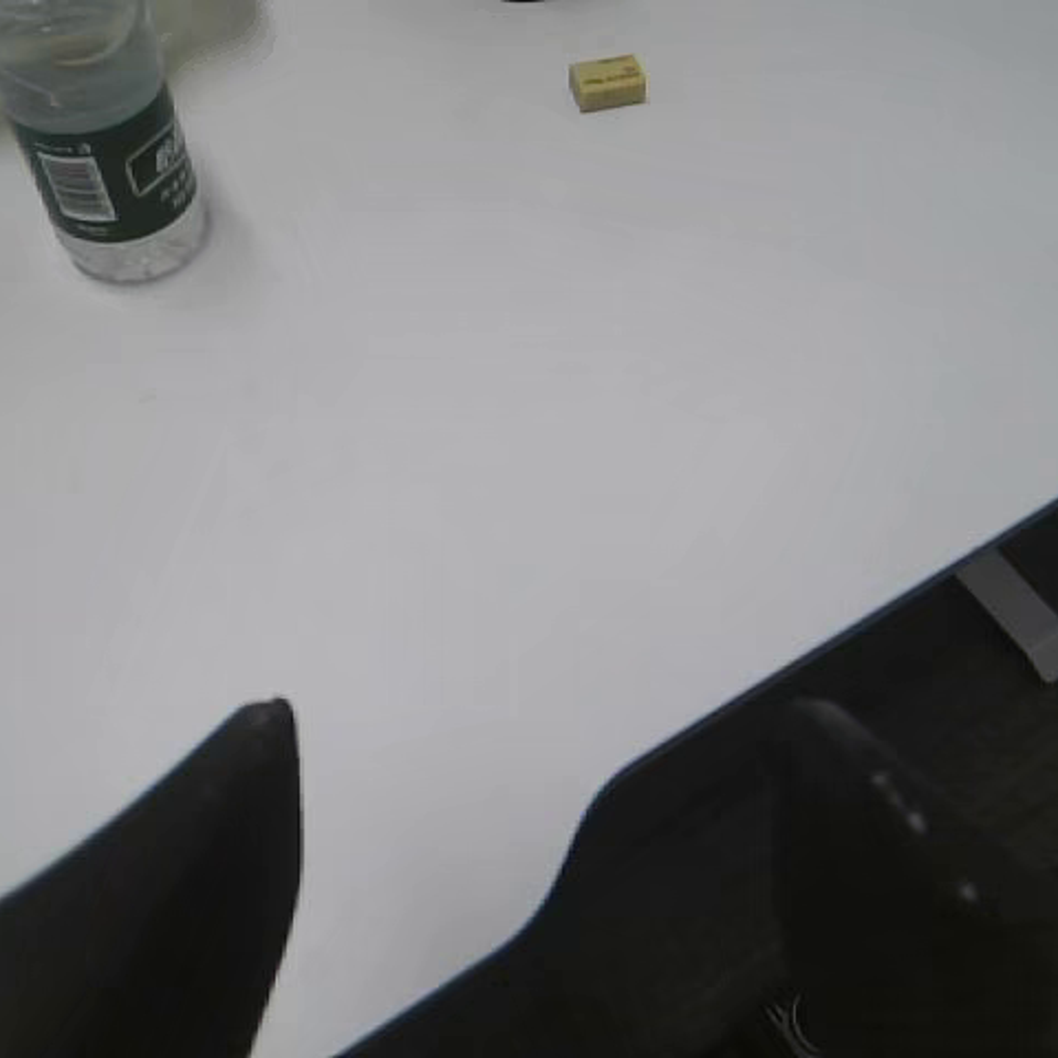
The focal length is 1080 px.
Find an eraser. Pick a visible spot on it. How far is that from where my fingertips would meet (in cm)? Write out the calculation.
Where the fingertips would meet: at (533, 808), depth ≈ 12.0 cm
Eraser: at (607, 82), depth ≈ 49.5 cm
Ahead = object depth - fingertip depth = 49.5 - 12.0 = 37.5 cm
Right of the fingertips ≈ 4.2 cm
Down from the fingertips ≈ -22.0 cm
Distance = √(ahead² + right² + down²) = √(37.5² + 4.2² + (-22.0)²) = 43.7 cm
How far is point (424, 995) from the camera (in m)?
0.30
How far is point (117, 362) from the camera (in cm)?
41.3
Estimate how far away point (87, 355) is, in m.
0.41
